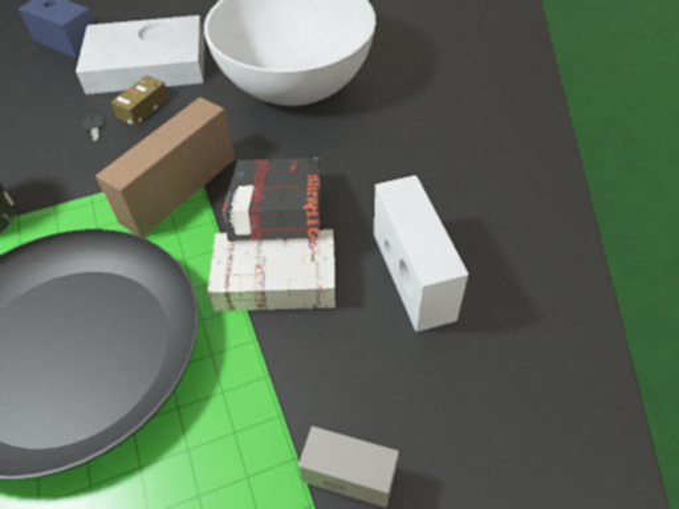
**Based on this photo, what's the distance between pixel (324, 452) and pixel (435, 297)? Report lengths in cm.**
15.5

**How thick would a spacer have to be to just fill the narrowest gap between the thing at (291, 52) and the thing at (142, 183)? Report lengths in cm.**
5.4

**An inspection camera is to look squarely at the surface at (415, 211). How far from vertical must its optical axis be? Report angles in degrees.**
0

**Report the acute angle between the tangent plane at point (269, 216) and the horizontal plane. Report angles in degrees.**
70

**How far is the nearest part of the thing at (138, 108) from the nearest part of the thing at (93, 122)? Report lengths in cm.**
1.6

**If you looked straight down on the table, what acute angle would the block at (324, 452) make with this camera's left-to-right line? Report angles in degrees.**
17

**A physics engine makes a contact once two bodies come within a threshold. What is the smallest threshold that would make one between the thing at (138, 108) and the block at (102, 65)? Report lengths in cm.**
0.7

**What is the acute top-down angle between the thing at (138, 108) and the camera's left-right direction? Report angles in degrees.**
59

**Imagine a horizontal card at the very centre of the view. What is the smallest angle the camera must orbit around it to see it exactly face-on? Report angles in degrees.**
38

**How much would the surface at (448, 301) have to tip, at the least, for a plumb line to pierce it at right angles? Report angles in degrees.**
90

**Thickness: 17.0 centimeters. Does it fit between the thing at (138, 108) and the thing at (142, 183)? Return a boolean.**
False

